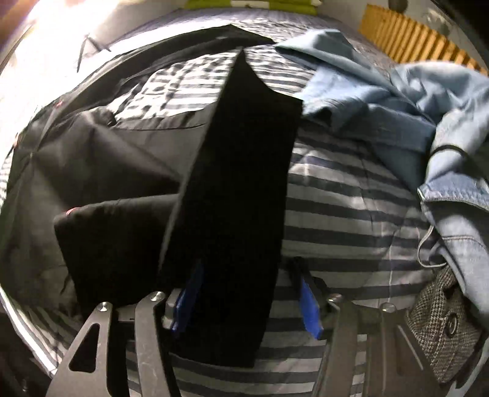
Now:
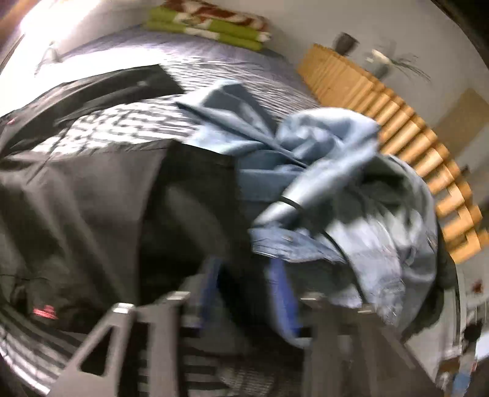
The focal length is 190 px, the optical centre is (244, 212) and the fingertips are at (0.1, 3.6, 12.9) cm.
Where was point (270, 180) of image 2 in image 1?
[419, 127]
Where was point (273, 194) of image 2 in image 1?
[423, 144]
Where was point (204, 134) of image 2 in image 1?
[324, 78]
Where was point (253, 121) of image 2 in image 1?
[370, 68]
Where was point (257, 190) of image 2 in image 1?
[409, 138]
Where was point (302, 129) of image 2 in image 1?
[415, 82]
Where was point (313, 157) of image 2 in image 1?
[433, 111]
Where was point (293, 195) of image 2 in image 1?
[457, 143]
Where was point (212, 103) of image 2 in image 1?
[322, 47]
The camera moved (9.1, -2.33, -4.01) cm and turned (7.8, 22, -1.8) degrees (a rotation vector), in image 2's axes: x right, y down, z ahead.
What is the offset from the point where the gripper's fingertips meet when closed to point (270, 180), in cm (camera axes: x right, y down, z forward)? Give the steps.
Same point in image 1: (419, 127)
Lens distortion: too large to triangulate
Depth by eye ≈ 22.5 cm
Right of the camera = (x − centre x) × depth / focal length = (270 − 244) × 22.5 / 190 = 3.1 cm
Down from the camera = (y − centre y) × depth / focal length = (180 − 212) × 22.5 / 190 = -3.8 cm
Offset = (right, down, depth) − fingertips = (3.1, -3.8, 22.5) − (0.1, 3.6, 12.9) = (3.0, -7.4, 9.6) cm
Is that point where the fingertips would close? no
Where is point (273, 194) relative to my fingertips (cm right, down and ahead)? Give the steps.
Same point in image 1: (423, 144)
Lens distortion: too large to triangulate
Depth by eye ≈ 22.8 cm
Right of the camera = (x − centre x) × depth / focal length = (273 − 244) × 22.8 / 190 = 3.5 cm
Down from the camera = (y − centre y) × depth / focal length = (194 − 212) × 22.8 / 190 = -2.2 cm
Offset = (right, down, depth) − fingertips = (3.5, -2.2, 22.8) − (0.1, 3.6, 12.9) = (3.4, -5.8, 9.9) cm
Is that point where the fingertips would close? no
